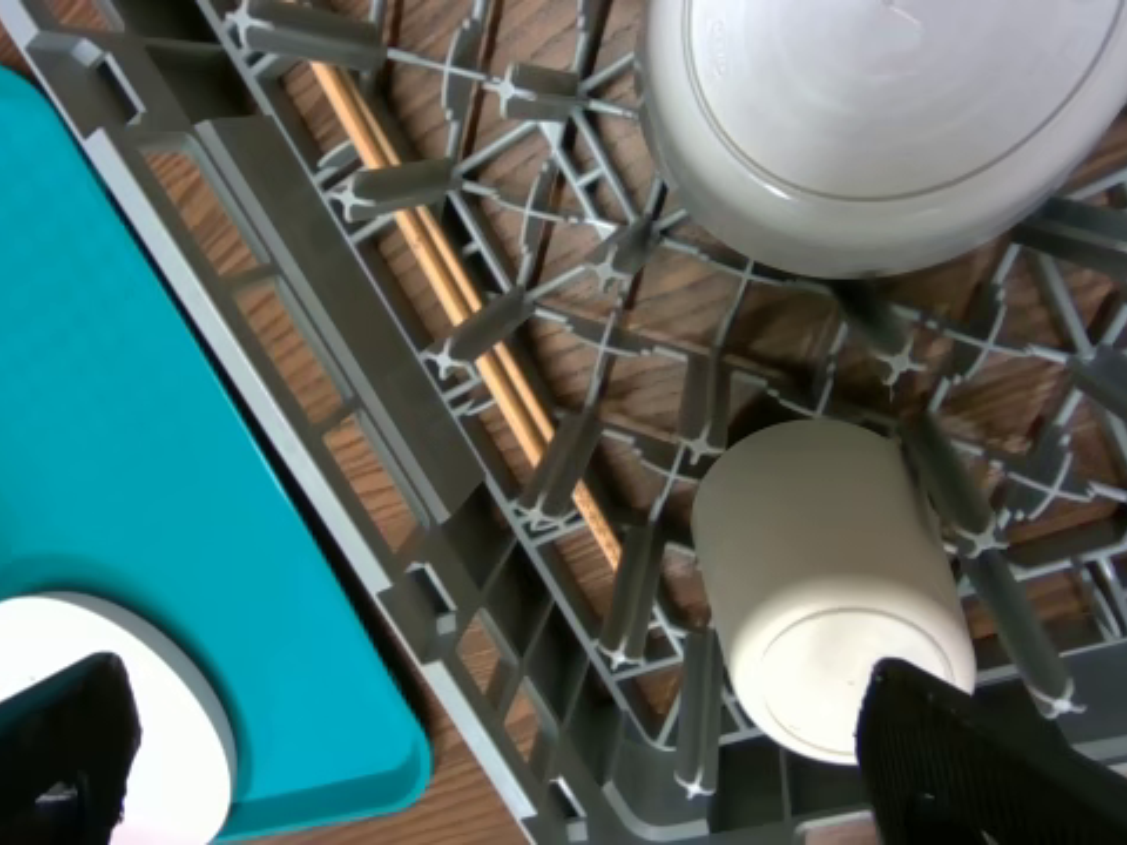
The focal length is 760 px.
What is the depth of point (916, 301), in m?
0.253
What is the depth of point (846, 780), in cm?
27.8
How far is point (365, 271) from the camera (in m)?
0.294
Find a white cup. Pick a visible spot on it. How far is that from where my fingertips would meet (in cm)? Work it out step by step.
Where the fingertips would meet: at (491, 699), depth ≈ 9.5 cm
White cup: at (815, 529), depth ≈ 19.4 cm
Ahead = object depth - fingertip depth = 19.4 - 9.5 = 9.9 cm
Right of the fingertips ≈ 8.2 cm
Down from the fingertips ≈ -0.7 cm
Distance = √(ahead² + right² + down²) = √(9.9² + 8.2² + (-0.7)²) = 12.9 cm
